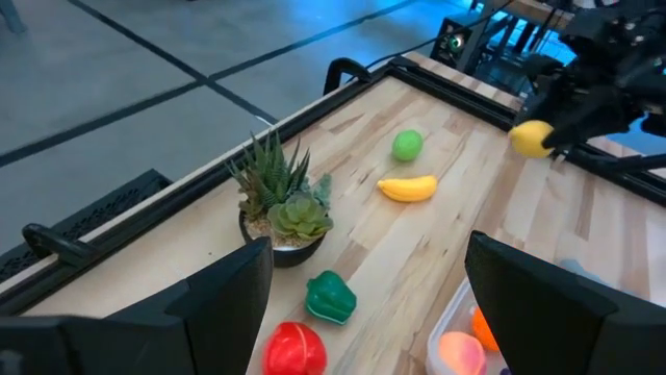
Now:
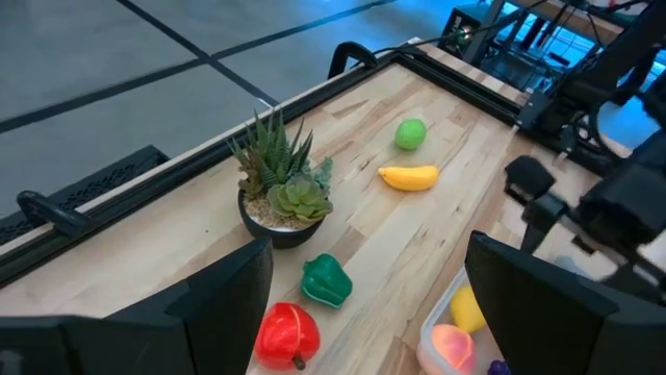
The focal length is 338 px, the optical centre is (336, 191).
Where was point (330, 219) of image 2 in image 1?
[331, 235]
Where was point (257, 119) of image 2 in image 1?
[254, 140]
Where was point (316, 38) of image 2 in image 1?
[312, 53]
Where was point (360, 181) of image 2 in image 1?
[360, 195]
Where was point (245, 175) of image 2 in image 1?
[244, 196]
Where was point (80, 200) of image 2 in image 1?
[84, 228]
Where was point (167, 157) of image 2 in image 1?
[169, 181]
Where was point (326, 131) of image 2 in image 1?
[323, 147]
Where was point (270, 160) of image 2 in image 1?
[268, 181]
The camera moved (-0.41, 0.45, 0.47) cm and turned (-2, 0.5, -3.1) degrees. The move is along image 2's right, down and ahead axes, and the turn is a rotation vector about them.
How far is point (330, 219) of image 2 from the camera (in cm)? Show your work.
In image 1: (331, 235)
Lens distortion: small
With the camera's turn undone = (331, 235) rotated by (2, -0.5, 3.1) degrees = (326, 223)
Disparity in x = 326 - 330 = -4 px, too small to triangulate
Depth by eye ≈ 45.2 cm
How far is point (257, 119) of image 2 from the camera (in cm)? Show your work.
In image 1: (254, 140)
Lens distortion: small
With the camera's turn undone = (254, 140) rotated by (2, -0.5, 3.1) degrees = (254, 123)
Disparity in y = 123 - 119 = 4 px, too small to triangulate
Depth by eye ≈ 38.4 cm
